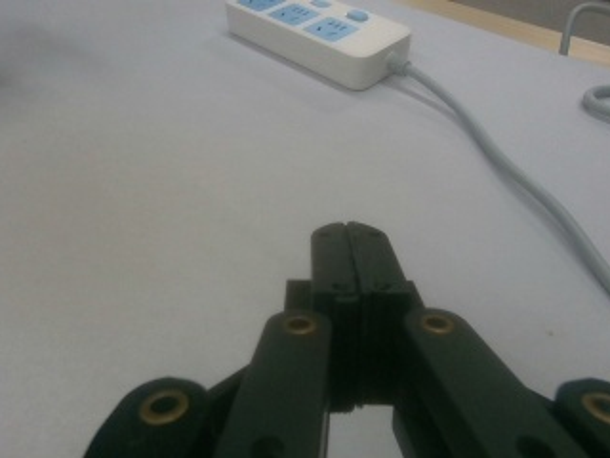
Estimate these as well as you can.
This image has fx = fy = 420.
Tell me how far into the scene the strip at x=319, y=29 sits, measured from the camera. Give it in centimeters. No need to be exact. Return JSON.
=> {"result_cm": 33}
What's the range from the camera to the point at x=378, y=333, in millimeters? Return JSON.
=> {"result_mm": 80}
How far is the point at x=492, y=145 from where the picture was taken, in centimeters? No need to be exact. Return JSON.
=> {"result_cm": 27}
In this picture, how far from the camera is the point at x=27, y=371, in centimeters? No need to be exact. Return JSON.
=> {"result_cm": 18}
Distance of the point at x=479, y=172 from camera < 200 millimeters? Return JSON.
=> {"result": false}
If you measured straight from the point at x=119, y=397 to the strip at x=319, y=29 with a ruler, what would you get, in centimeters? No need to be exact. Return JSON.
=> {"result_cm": 29}
